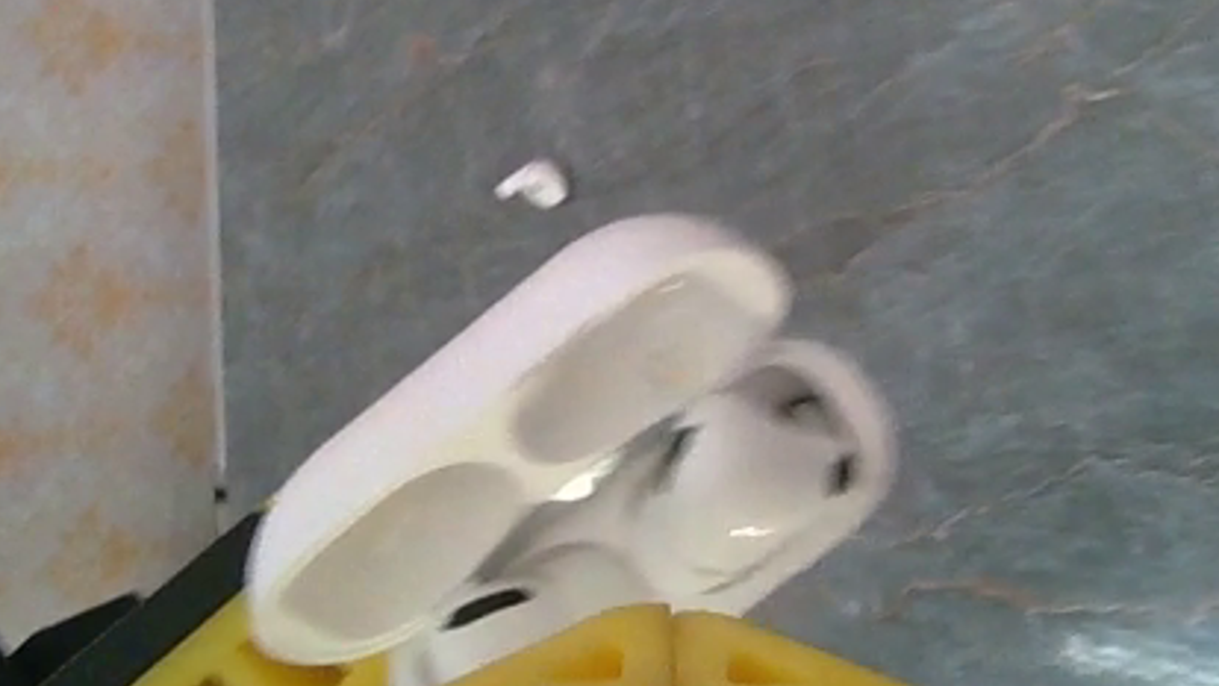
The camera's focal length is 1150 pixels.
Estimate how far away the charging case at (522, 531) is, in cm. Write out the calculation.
Physical size: about 5.3 cm
Endpoints: (350, 662), (775, 340)
Size in pixels = sqrt((775 - 350)^2 + (662 - 340)^2) = 533 px
Distance from the camera = focal length * physical size / size in pixels = 1150 * 5.3 / 533 = 11.4 cm
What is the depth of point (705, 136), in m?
0.363
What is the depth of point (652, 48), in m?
0.376
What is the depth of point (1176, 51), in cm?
26.6
